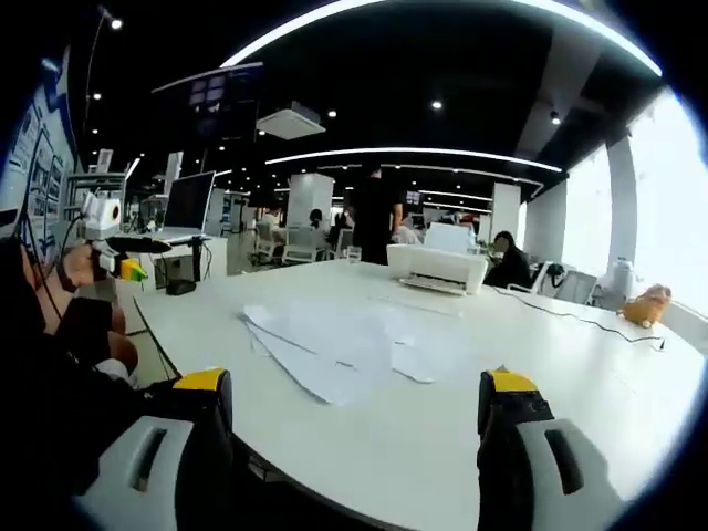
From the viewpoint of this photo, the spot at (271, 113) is 258.9 cm away.
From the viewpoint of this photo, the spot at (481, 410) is 8.0 cm away.
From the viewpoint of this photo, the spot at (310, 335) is 42.0 cm away.
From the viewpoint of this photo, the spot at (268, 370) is 29.7 cm away.
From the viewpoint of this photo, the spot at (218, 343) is 33.3 cm away.
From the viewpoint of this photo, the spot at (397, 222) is 220.2 cm away.
